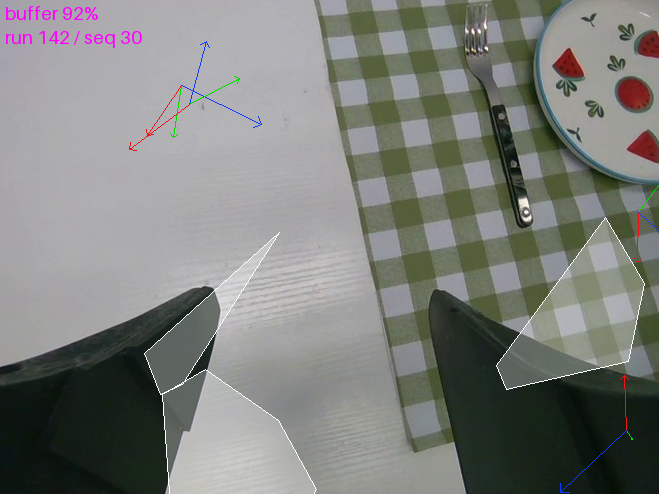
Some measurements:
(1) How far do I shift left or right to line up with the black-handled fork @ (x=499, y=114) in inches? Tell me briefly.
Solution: Something like 6.1 inches right.
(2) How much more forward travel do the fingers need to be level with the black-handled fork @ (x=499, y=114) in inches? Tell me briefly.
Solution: Approximately 9.9 inches.
